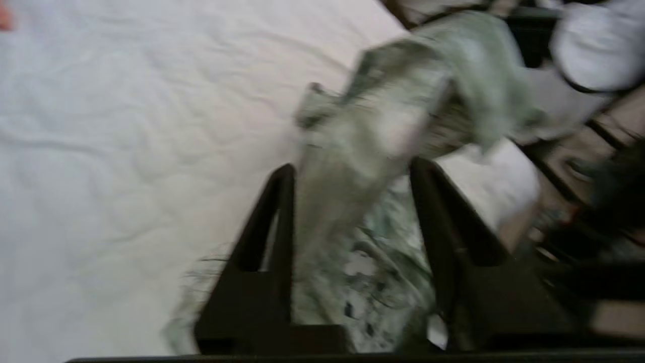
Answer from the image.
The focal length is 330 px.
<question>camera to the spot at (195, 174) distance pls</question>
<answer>Roughly 52.0 centimeters.</answer>
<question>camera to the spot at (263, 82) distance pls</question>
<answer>Roughly 62.5 centimeters.</answer>
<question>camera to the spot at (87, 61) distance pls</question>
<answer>Roughly 56.7 centimeters.</answer>
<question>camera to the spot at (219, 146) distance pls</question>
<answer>Roughly 55.0 centimeters.</answer>
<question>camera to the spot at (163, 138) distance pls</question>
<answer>Roughly 53.3 centimeters.</answer>
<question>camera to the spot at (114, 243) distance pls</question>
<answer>Roughly 45.6 centimeters.</answer>
